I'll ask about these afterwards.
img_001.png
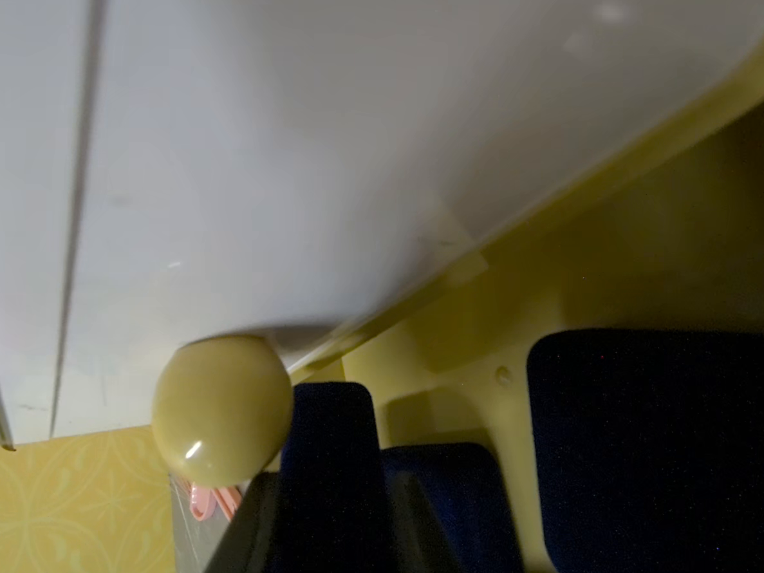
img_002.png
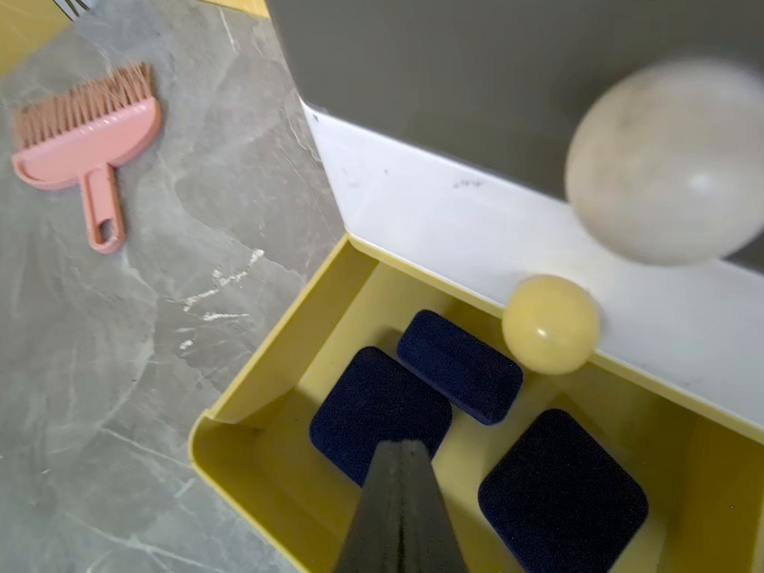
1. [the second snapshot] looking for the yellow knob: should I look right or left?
right
